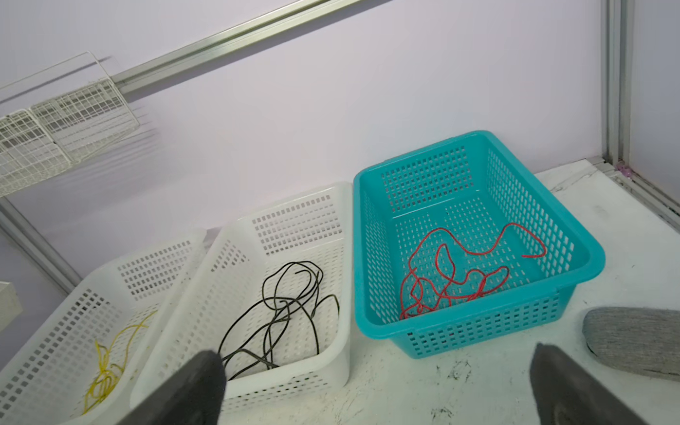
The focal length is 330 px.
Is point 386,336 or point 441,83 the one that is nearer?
point 386,336

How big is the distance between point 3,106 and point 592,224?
99.8cm

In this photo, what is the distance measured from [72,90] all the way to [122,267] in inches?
13.05

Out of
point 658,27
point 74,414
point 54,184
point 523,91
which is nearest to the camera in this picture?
point 658,27

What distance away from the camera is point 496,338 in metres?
0.394

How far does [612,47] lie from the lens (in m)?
0.462

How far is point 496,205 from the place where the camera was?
1.789ft

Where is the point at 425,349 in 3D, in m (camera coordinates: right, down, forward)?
(0.101, 0.147, 0.392)

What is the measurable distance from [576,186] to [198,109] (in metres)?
0.675

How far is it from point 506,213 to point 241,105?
1.594 feet

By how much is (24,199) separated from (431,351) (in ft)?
2.798

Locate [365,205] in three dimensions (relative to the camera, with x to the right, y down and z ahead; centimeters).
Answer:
(4.7, -1.4, 56.4)

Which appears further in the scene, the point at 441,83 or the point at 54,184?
the point at 54,184

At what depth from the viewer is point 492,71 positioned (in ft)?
1.710

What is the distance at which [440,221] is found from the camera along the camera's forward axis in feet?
1.925

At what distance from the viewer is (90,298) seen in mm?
706

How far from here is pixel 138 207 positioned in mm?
736

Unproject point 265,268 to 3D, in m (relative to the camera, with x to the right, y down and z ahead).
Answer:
(-0.143, 0.099, 0.681)

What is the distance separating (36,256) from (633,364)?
105.3 centimetres

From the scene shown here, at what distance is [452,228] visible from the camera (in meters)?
0.563

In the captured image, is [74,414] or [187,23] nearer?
[187,23]

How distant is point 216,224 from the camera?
0.743 meters

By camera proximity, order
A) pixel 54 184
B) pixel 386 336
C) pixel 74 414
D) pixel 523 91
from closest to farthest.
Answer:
1. pixel 386 336
2. pixel 523 91
3. pixel 74 414
4. pixel 54 184
